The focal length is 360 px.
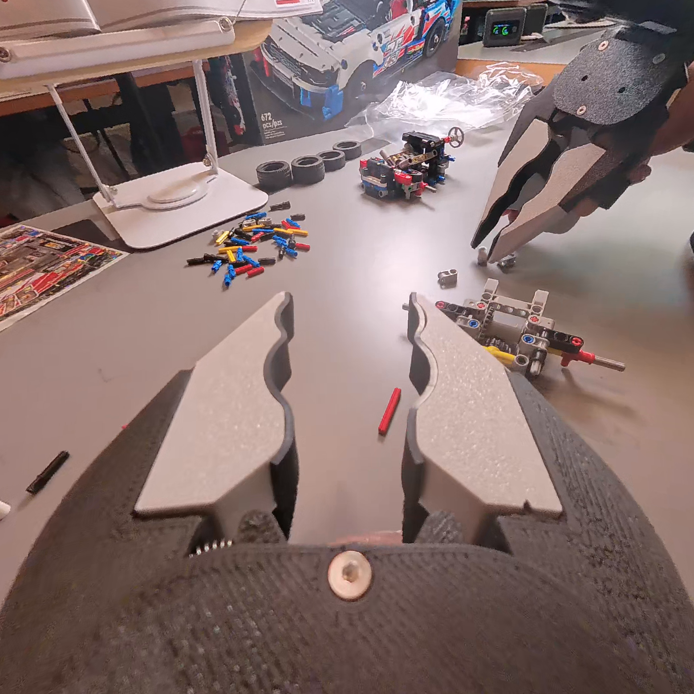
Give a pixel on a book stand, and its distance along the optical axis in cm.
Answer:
[179, 203], 43.1 cm

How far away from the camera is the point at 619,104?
21.7 centimetres

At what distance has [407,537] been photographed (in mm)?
167

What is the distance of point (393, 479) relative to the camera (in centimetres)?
18.7

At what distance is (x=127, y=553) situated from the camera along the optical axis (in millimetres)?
58

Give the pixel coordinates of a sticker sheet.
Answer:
(8, 286)

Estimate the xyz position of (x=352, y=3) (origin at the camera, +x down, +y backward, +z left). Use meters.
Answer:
(-0.516, -0.511, -0.010)

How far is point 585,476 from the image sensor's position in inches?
2.69

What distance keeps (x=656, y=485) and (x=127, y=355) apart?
0.329m

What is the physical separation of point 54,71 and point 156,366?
10.92 inches

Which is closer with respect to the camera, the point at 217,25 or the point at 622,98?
the point at 622,98

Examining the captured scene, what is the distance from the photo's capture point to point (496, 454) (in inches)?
2.86

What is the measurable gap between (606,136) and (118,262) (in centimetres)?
42.7

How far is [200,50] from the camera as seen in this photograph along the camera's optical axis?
354mm

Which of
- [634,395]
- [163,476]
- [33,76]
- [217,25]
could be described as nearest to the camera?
[163,476]

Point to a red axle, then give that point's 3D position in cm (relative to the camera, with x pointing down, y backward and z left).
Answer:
(389,410), at (3.6, -20.9, -2.5)

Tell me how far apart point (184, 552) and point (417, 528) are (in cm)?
13.5

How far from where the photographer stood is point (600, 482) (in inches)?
2.65

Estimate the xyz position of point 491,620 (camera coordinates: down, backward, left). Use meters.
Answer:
(0.035, -0.047, -0.019)

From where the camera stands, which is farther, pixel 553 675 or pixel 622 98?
pixel 622 98
